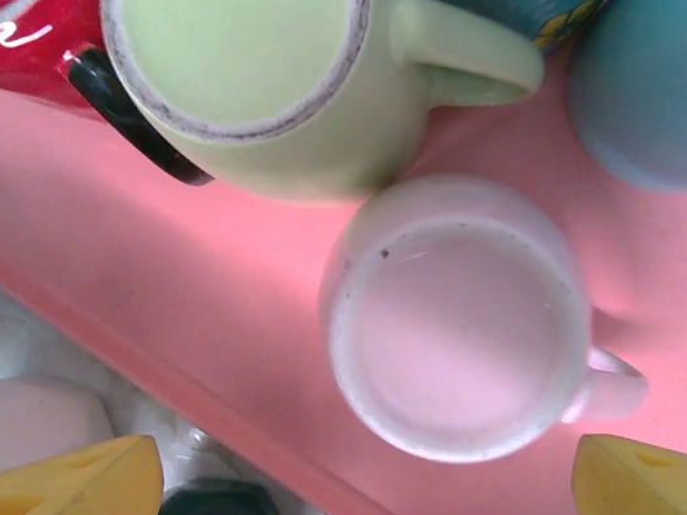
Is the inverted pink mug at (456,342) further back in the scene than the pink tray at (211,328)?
No
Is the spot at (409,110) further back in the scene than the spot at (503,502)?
No
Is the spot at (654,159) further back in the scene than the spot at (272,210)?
No
